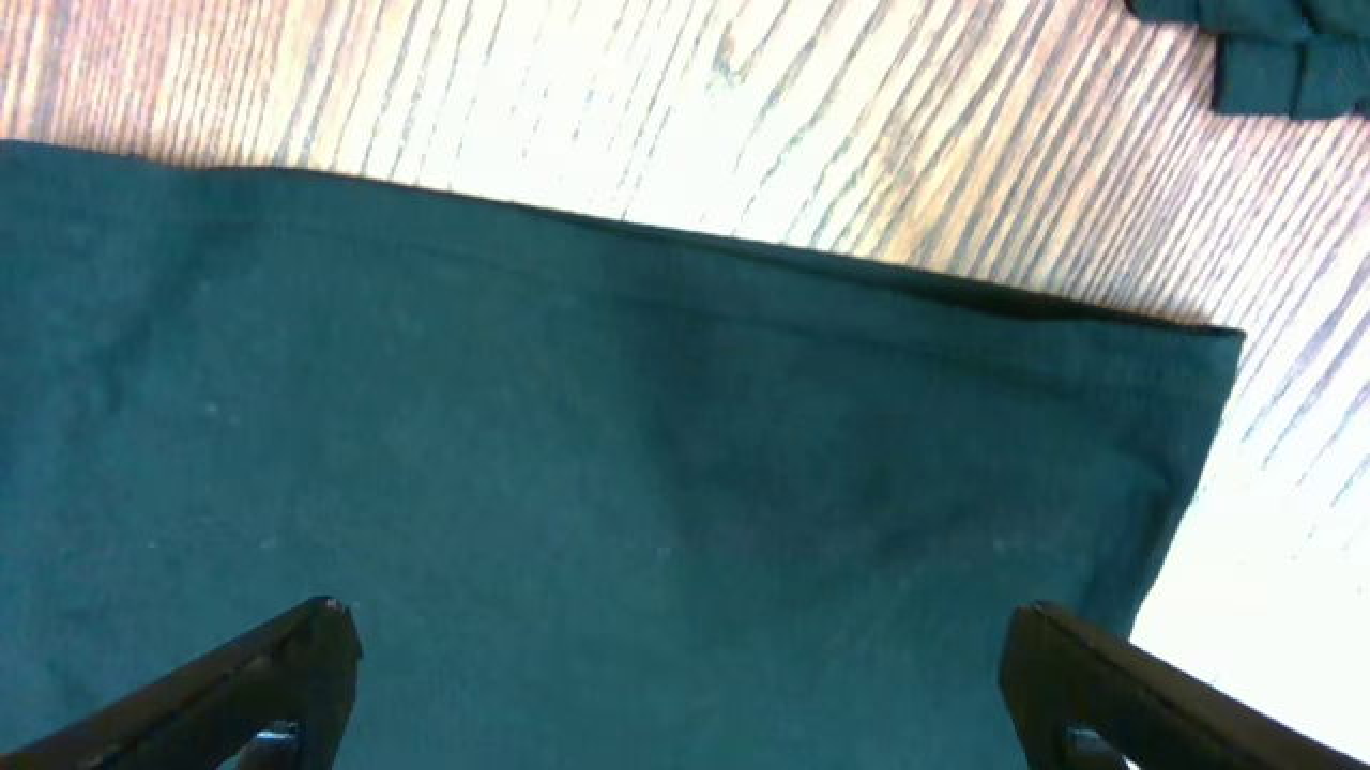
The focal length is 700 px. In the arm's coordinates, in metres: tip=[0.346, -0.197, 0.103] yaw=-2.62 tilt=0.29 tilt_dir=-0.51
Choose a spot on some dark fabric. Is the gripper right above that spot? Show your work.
Dark fabric: at (681, 473)
Where the gripper would land: (739, 437)
Offset right in the image ≈ -0.017 m
Offset up in the image ≈ -0.011 m
Image right, in the arm's axes = (cos(yaw), sin(yaw)) = (cos(-2.62), sin(-2.62)) = (-0.867, -0.498)
Image up, in the arm's axes = (-sin(yaw), cos(yaw)) = (0.498, -0.867)
Move = offset right · image right + offset up · image up = -0.017 · (-0.867, -0.498) + (-0.011) · (0.498, -0.867) = (0.009, 0.018) m
New position = tip + move = (0.346, -0.197) + (0.009, 0.018) = (0.355, -0.179) m
Length of the move = √(0.009² + 0.018²) = 0.02012 m
Lined up (within 0.02 m)? 0.02012 ≥ 0.02, so no
